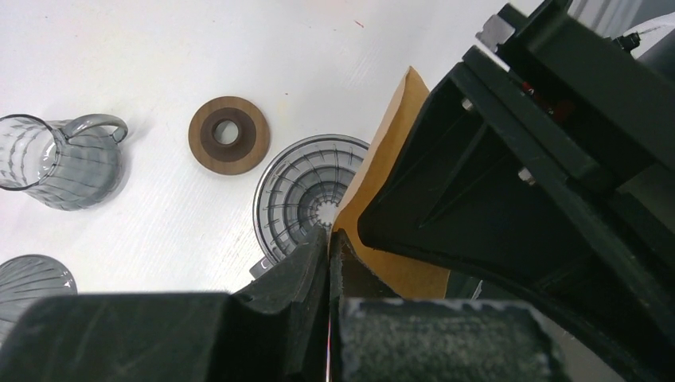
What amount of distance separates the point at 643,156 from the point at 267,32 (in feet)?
1.544

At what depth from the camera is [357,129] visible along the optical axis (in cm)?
45.5

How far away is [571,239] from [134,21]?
546mm

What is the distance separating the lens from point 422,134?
0.400 ft

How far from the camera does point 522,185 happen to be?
0.097 meters

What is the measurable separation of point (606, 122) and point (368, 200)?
3.46 inches

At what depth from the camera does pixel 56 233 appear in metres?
0.421

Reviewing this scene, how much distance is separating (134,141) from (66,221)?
0.419 feet

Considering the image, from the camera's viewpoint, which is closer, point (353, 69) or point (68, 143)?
point (68, 143)

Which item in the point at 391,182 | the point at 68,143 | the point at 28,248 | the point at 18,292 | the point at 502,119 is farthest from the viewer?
the point at 28,248

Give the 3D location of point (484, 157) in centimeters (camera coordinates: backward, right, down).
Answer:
(-10.4, 4.3, -1.1)

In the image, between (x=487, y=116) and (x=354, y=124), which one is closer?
(x=487, y=116)

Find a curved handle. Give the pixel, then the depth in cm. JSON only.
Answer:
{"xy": [97, 121], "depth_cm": 36.0}

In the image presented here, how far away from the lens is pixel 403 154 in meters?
0.128

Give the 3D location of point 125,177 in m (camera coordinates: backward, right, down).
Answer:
(-0.431, -0.273, -0.022)

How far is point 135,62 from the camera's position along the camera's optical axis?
1.456 ft

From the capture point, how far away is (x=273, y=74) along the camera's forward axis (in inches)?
17.87

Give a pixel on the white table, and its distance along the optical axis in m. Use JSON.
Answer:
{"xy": [158, 48], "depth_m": 0.447}

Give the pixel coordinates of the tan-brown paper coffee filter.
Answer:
[394, 143]

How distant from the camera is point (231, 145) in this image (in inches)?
16.52
